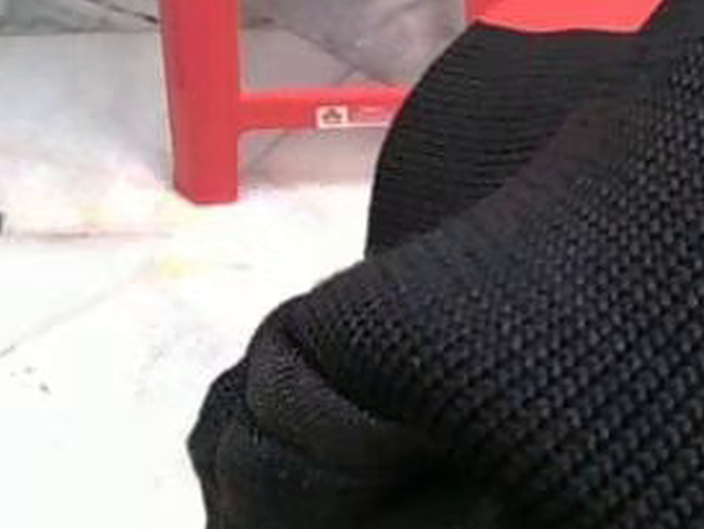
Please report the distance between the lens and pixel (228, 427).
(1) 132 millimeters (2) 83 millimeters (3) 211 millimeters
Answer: (2) 83 millimeters
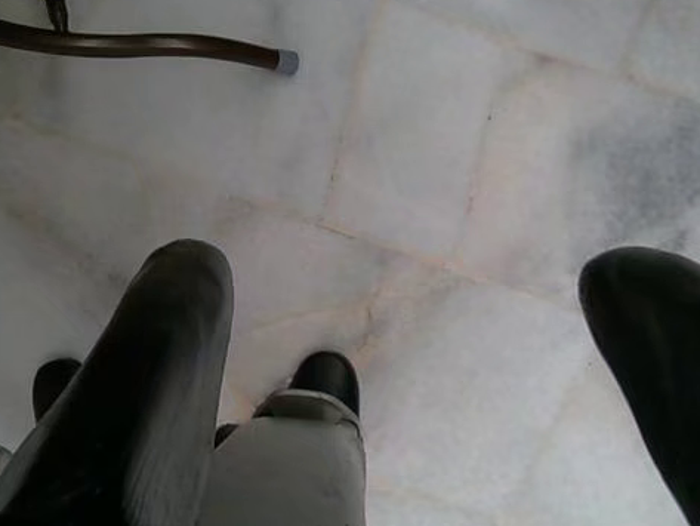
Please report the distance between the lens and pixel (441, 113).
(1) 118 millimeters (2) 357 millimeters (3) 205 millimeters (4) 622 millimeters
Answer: (4) 622 millimeters
